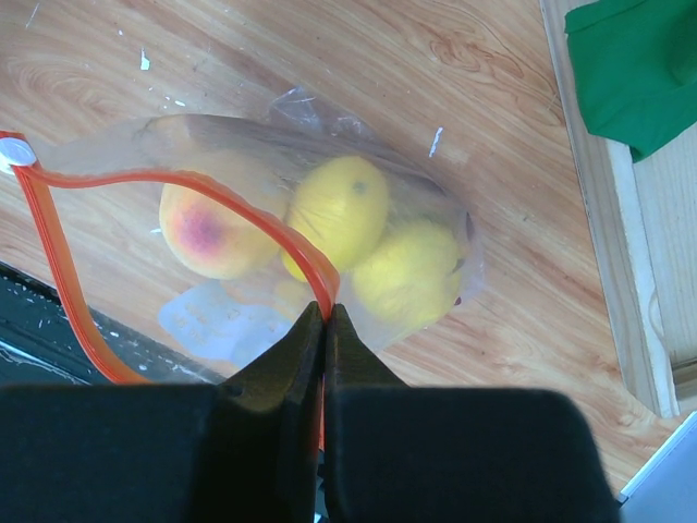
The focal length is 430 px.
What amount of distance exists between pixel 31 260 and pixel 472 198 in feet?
1.35

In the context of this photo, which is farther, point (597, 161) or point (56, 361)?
point (56, 361)

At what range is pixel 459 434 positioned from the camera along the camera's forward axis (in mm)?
31

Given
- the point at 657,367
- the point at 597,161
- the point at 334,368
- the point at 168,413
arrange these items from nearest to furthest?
the point at 168,413 < the point at 334,368 < the point at 597,161 < the point at 657,367

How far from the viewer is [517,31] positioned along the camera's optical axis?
34.4 cm

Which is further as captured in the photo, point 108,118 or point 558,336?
point 558,336

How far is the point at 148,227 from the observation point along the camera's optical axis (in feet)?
1.26

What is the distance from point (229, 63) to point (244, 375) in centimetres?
33.3

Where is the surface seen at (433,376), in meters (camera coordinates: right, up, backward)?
(0.088, -0.117, -0.422)

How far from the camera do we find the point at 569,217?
382 millimetres

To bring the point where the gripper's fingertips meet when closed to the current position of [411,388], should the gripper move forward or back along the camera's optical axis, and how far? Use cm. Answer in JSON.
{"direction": "back", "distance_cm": 11.5}

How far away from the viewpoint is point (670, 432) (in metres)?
0.44

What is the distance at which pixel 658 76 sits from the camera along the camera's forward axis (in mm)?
238

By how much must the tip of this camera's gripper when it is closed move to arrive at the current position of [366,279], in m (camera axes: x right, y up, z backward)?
(0.021, 0.005, -0.146)

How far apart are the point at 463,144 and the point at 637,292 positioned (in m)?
0.19

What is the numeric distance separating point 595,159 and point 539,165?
1.75 inches

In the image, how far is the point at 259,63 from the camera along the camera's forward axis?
1.149 feet

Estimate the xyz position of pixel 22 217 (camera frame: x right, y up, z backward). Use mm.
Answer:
(-294, 38, -382)

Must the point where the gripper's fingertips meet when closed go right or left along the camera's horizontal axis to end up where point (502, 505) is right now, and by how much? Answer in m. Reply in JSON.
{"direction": "right", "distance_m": 0.017}

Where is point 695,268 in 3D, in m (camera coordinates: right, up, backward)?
(0.325, -0.009, -0.388)

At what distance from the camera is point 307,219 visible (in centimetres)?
26.4

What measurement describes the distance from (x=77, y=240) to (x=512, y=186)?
398 mm

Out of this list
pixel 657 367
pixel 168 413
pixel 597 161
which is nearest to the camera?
pixel 168 413

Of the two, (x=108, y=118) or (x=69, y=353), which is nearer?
(x=108, y=118)

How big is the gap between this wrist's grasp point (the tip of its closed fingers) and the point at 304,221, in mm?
124

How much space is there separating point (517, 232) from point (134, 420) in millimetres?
396

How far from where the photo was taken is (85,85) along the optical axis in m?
0.35
